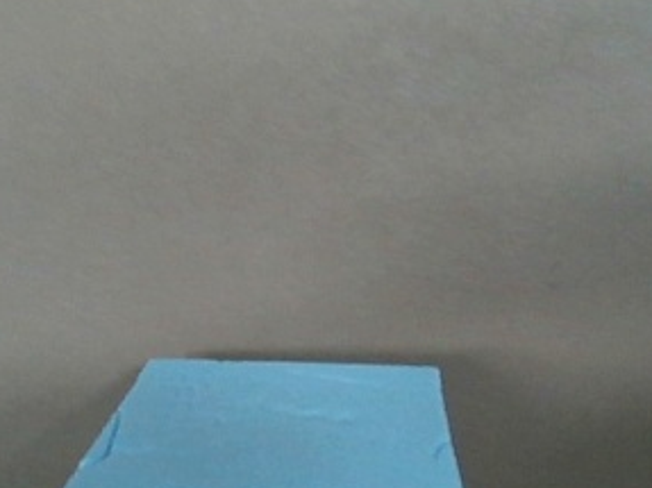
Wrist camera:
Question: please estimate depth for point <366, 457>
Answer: Approximately 14.0 cm.

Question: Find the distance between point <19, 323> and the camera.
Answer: Its depth is about 17.7 cm.

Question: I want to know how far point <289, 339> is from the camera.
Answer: The camera is 18.3 cm from point <289, 339>.

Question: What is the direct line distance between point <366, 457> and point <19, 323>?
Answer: I'd say 8.0 cm.

